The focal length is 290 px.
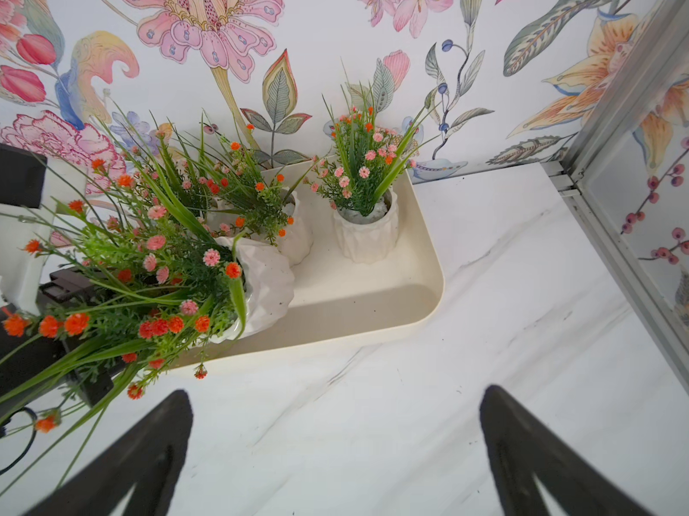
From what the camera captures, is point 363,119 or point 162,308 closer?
point 162,308

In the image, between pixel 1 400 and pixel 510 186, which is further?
pixel 510 186

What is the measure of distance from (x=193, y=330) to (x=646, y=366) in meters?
0.448

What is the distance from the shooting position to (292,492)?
1.008ft

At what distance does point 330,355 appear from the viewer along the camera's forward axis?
0.367 m

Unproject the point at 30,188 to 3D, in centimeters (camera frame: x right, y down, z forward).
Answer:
(-17.8, -3.6, 15.4)

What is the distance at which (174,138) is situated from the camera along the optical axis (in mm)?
376

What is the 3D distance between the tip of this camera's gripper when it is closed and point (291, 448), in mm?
279

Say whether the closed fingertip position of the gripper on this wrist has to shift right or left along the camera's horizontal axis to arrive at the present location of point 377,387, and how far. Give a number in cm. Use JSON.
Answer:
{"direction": "right", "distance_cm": 4.2}

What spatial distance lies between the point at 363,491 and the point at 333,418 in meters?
0.068

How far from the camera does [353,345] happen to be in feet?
1.137

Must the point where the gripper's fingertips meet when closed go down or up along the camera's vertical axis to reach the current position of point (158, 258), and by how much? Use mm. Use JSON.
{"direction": "up", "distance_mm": 47}

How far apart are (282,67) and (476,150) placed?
31.0 centimetres

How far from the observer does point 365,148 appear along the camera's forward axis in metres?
0.318

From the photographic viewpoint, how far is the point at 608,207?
461 millimetres

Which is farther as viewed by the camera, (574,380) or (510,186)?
(510,186)

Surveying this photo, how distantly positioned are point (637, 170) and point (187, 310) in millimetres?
569

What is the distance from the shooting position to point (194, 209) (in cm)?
33.7

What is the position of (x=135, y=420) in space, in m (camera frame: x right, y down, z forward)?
(-0.264, 0.191, 0.357)

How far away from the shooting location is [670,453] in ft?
0.957

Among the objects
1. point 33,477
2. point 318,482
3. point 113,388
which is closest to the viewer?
point 113,388

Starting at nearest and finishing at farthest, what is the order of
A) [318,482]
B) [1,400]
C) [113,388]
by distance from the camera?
[1,400]
[113,388]
[318,482]

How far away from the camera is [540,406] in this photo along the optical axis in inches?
12.56

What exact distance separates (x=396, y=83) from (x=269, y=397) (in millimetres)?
391

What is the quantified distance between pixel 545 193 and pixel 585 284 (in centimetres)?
13.9

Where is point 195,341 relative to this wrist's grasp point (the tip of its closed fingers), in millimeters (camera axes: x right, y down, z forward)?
(-101, 7, 103)

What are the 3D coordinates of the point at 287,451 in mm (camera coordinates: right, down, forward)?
(-65, 200, 325)
